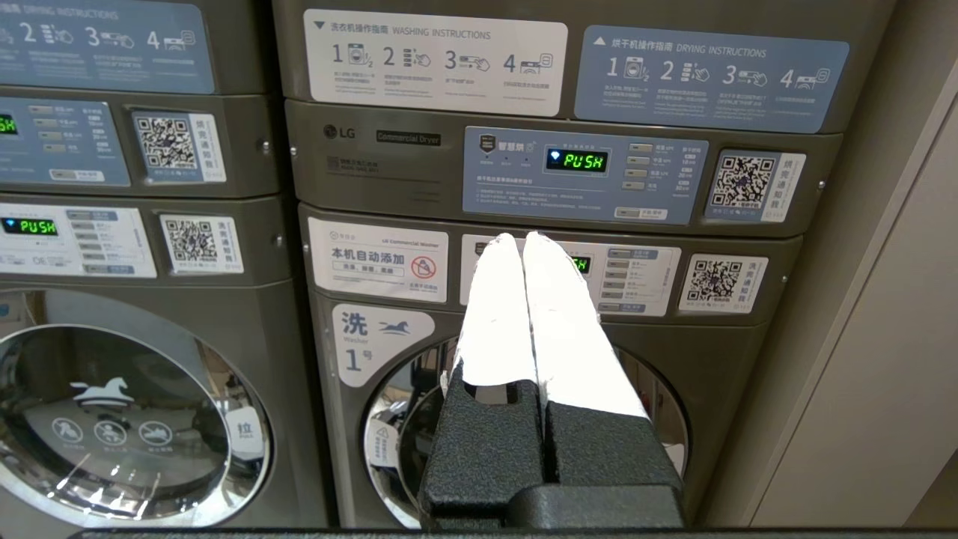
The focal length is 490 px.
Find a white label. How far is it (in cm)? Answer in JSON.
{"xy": [435, 67], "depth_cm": 53.0}
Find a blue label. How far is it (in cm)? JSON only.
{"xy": [712, 79], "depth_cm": 52.4}
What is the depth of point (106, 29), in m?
0.54
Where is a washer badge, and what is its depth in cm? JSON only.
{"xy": [379, 340], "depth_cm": 71.2}
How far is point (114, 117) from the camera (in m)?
0.58
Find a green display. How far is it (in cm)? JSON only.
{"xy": [576, 161], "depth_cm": 56.8}
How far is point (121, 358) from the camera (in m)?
0.77
